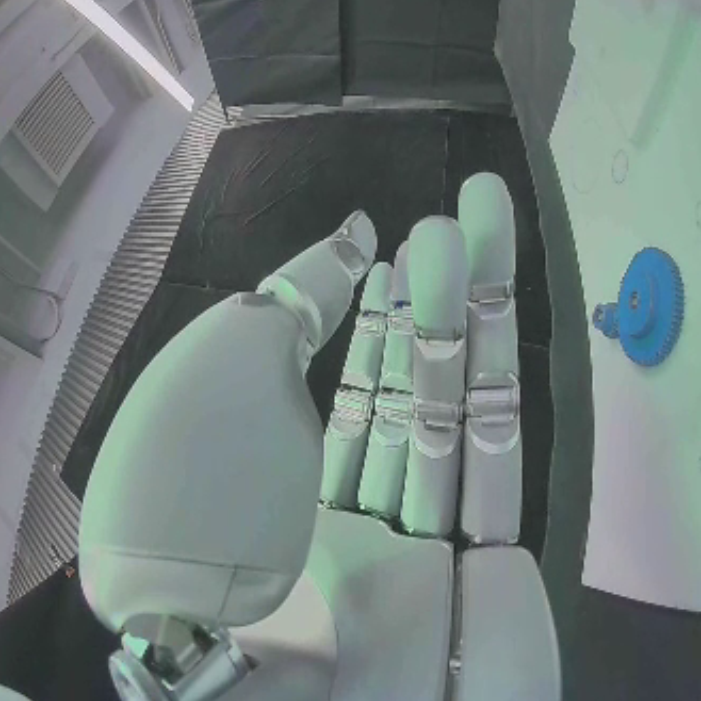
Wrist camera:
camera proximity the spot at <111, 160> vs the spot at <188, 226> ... the spot at <188, 226>
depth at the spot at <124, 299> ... 0.93 m
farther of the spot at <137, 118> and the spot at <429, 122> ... the spot at <137, 118>
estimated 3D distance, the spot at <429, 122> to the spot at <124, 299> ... 1.34 m
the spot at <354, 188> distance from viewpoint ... 0.92 m
